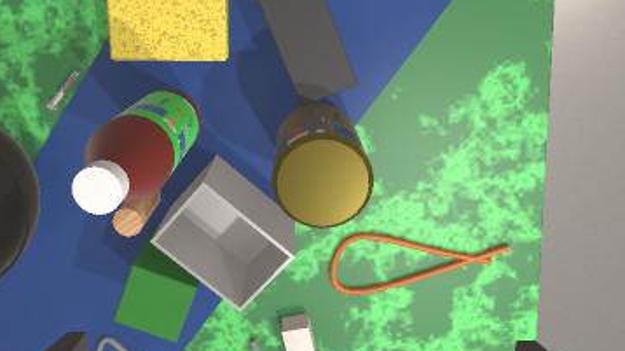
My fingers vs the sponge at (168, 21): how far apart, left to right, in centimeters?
10.9 cm to the left
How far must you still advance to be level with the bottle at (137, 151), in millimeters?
approximately 205 mm
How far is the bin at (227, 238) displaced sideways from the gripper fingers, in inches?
2.6 in to the left
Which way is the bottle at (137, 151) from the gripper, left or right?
left
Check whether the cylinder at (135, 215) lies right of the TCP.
no
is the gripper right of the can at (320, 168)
no
